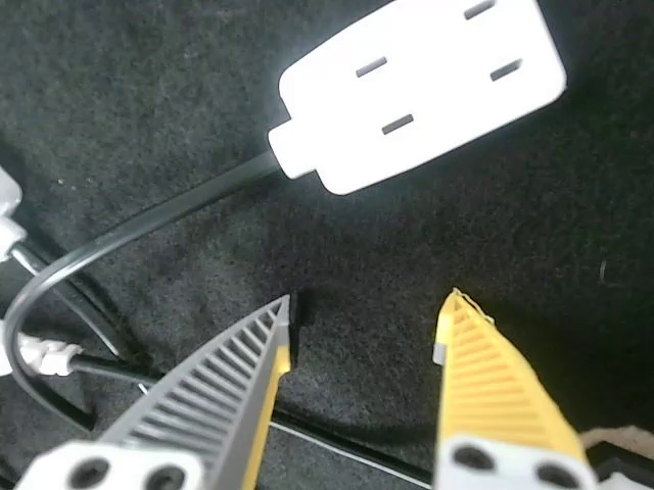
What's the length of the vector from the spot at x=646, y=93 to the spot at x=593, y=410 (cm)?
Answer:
7.9 centimetres.
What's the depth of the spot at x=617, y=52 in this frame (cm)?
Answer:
10.0 centimetres.
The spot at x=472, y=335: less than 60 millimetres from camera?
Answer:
No.
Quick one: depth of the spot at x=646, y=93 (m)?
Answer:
0.101 metres.
